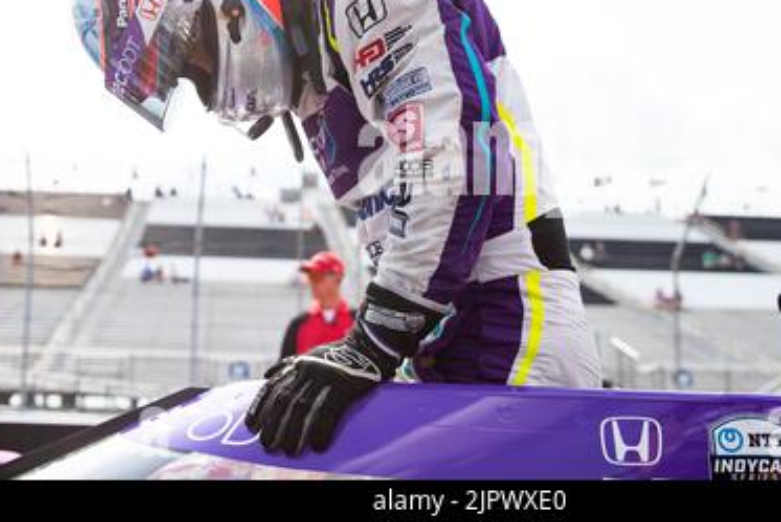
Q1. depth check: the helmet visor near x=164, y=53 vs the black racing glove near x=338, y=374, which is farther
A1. Of the helmet visor near x=164, y=53 and the black racing glove near x=338, y=374, the more remote from the camera is the helmet visor.

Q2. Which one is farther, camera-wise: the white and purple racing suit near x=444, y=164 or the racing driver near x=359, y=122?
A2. Comparing the racing driver near x=359, y=122 and the white and purple racing suit near x=444, y=164, the more distant object is the racing driver.

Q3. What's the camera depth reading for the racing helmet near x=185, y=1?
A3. The racing helmet near x=185, y=1 sits 1.63 metres from the camera.

